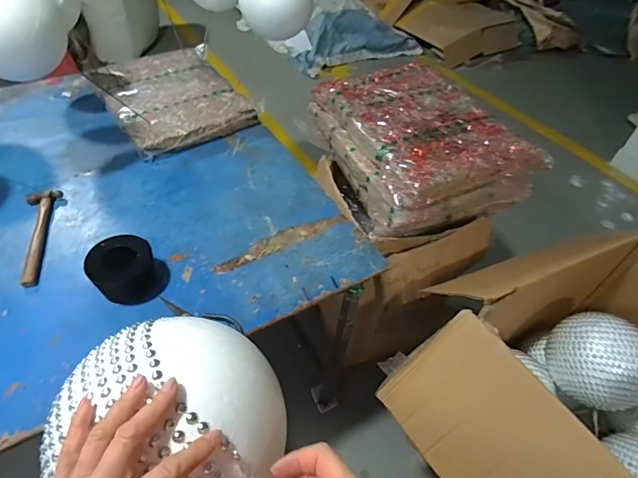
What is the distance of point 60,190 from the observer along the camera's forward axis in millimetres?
998

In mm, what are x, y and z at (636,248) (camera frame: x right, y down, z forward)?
(773, 23, 1014)

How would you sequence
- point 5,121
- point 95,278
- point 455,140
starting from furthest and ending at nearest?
point 5,121 > point 455,140 > point 95,278

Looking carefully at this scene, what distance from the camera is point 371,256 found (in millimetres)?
894

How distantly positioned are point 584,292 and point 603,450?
645 millimetres

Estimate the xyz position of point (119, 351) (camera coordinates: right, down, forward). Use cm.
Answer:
(-15.8, 8.9, 32.2)

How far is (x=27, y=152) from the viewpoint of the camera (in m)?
1.11

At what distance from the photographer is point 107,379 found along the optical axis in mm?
302

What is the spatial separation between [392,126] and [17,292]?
901 mm

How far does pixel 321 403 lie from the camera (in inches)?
54.69

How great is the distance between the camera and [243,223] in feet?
3.10

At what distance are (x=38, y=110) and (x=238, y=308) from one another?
1.04 metres

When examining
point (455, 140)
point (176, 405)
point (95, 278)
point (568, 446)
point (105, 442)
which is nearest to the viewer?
point (105, 442)

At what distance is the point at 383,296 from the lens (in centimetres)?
108.5

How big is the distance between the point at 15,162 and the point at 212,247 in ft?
2.08

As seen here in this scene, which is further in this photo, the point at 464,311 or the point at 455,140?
the point at 455,140

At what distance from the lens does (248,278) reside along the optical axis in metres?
0.83

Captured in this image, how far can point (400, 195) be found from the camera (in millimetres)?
886

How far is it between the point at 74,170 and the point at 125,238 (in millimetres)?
417

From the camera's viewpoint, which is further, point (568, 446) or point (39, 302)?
point (39, 302)

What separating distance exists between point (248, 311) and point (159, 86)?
0.90 m

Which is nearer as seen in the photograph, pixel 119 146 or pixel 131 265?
pixel 131 265

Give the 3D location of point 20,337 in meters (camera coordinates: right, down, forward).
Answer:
(-0.536, 0.177, 0.728)
